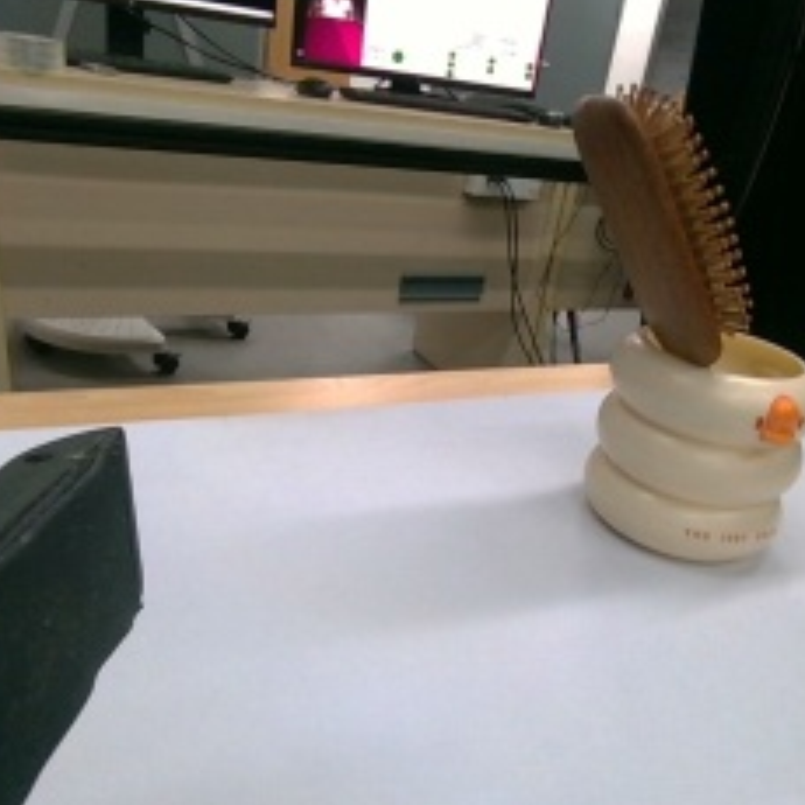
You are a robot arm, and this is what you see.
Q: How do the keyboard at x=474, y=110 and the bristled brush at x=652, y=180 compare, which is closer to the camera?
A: The bristled brush
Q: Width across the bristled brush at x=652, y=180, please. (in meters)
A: 0.046 meters
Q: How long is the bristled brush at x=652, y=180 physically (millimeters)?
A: 119 millimeters
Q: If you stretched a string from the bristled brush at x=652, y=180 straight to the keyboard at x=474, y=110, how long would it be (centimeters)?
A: 150.3 centimeters
